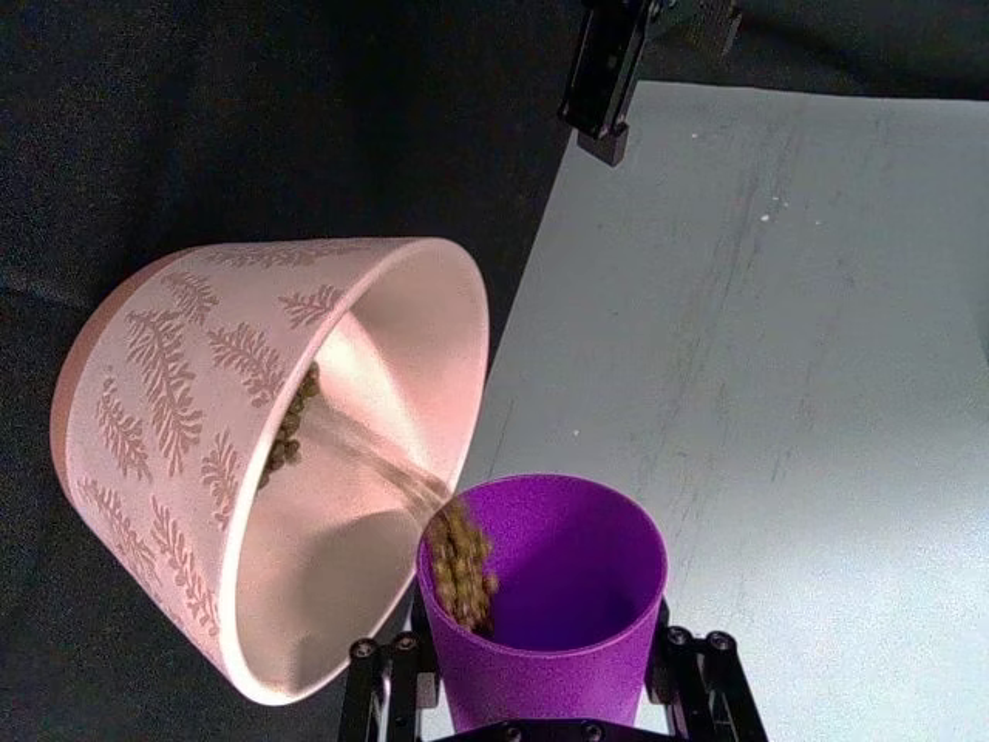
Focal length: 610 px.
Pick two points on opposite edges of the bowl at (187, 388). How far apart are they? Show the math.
True size ≈ 11.9 cm
Opposite edges: (132, 574), (466, 253)
Size in pixels = √((466 − 132)² + (574 − 253)²) = 463 px
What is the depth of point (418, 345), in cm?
22.5
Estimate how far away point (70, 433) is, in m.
0.15
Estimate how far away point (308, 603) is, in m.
0.20
